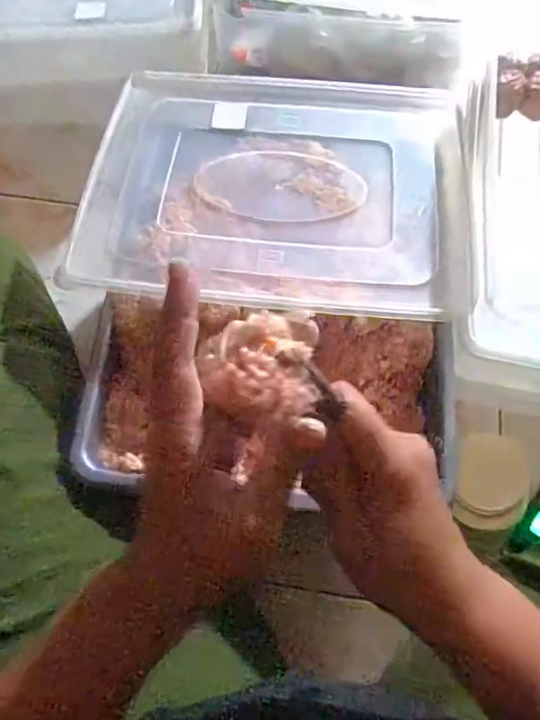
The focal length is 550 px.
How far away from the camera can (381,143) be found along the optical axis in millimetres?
545

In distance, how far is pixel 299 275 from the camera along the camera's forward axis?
1.575 feet

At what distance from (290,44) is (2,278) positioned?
0.47m

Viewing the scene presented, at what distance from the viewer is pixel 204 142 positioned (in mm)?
552

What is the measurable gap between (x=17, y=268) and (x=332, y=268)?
1.091ft

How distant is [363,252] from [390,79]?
36.0cm

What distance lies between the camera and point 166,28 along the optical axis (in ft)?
2.12

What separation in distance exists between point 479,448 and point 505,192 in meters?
0.25

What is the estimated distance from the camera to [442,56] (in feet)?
2.23

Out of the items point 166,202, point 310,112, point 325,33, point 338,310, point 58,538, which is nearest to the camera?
point 58,538

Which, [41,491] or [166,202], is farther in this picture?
[166,202]

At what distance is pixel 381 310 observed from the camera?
0.47 metres

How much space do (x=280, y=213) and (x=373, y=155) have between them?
4.50 inches

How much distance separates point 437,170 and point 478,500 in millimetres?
319

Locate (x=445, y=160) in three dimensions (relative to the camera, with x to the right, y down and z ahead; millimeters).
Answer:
(173, -197, 540)

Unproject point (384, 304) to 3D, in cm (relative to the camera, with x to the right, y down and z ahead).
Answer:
(9.7, -4.7, 46.7)

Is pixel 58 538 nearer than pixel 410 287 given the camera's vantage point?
Yes

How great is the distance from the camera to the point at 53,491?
43.2 cm

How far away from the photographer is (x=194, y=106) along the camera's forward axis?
56.5 centimetres

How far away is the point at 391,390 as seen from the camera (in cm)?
48.7

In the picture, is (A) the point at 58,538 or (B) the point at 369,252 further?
(B) the point at 369,252

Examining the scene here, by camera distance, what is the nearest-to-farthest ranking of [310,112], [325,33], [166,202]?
[166,202]
[310,112]
[325,33]

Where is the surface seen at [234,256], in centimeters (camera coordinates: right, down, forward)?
(-3.2, -9.2, 48.8)
